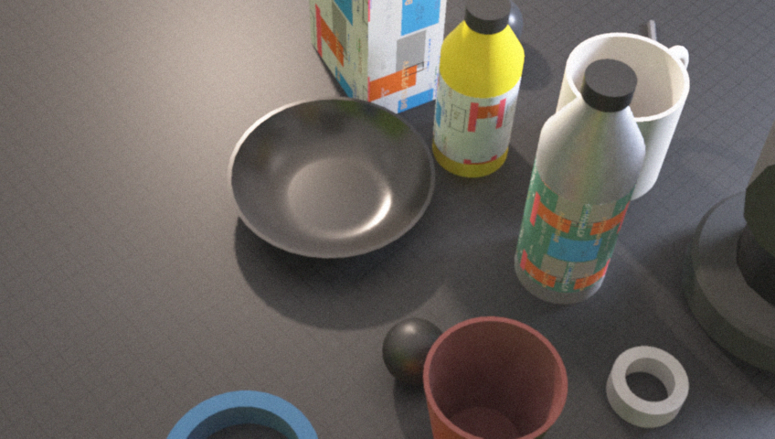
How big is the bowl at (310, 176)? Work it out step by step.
Physical size ≈ 14.9 cm
Endpoints: (228, 176), (434, 176)
Apparent size = 434 − 228 = 206 px
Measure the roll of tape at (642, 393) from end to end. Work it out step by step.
Physical size ≈ 5.2 cm
Endpoints: (629, 421), (664, 351)
Apparent size = √((664 − 629)² + (421 − 351)²) = 78 px
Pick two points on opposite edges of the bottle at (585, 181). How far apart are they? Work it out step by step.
Physical size ≈ 6.2 cm
Endpoints: (533, 170), (632, 192)
Apparent size = √((632 − 533)² + (192 − 170)²) = 101 px
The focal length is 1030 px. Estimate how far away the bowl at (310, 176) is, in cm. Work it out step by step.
Distance from the camera = focal length × physical size ÷ apparent size = 1030 × 14.9 ÷ 206 = 74.5 cm
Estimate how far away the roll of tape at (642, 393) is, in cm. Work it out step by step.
Distance from the camera = focal length × physical size ÷ apparent size = 1030 × 5.2 ÷ 78 = 68.7 cm
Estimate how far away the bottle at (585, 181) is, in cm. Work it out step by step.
Distance from the camera = focal length × physical size ÷ apparent size = 1030 × 6.2 ÷ 101 = 63.2 cm
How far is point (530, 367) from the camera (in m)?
0.62
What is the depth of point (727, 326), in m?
0.68
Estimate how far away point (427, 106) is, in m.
0.83
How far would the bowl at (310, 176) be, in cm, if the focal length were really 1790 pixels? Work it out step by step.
Distance from the camera = focal length × physical size ÷ apparent size = 1790 × 14.9 ÷ 206 = 129.5 cm
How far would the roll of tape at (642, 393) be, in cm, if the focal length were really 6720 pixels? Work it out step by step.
Distance from the camera = focal length × physical size ÷ apparent size = 6720 × 5.2 ÷ 78 = 448.0 cm
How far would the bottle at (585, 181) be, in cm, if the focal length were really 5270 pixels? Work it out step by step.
Distance from the camera = focal length × physical size ÷ apparent size = 5270 × 6.2 ÷ 101 = 323.5 cm
